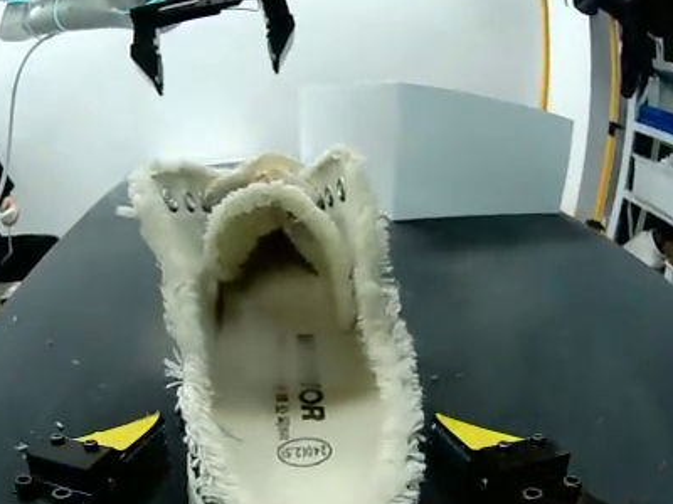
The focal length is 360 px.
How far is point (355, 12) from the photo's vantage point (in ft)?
4.335

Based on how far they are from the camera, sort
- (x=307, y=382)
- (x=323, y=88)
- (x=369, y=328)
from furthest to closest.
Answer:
(x=323, y=88)
(x=307, y=382)
(x=369, y=328)

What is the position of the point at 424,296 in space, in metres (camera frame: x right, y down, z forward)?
(0.059, 0.028, 0.230)

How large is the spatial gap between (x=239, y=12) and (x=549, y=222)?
1412 mm

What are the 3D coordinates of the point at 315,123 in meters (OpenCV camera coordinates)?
(-0.031, -0.210, 0.553)

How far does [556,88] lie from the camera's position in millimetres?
1665

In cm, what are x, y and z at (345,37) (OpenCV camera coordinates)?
(6.3, -95.0, 136.6)

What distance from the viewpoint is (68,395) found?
132mm

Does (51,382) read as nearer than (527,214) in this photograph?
Yes

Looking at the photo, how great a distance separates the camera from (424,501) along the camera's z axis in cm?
10.1

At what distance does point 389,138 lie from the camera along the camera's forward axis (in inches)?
13.41

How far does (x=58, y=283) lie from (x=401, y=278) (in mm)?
286

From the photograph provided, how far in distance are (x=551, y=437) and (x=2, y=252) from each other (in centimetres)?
150.2

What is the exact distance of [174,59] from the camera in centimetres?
121.2

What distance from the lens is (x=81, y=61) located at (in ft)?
3.477

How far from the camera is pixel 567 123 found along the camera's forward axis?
38.3 centimetres

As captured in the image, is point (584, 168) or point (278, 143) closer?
point (278, 143)

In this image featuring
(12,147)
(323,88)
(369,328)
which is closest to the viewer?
(369,328)

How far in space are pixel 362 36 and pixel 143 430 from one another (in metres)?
1.660

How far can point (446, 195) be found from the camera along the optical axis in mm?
370

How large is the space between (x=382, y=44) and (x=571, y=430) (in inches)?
64.92

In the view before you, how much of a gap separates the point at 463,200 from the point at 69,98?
1.587 m

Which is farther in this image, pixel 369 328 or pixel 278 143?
pixel 278 143
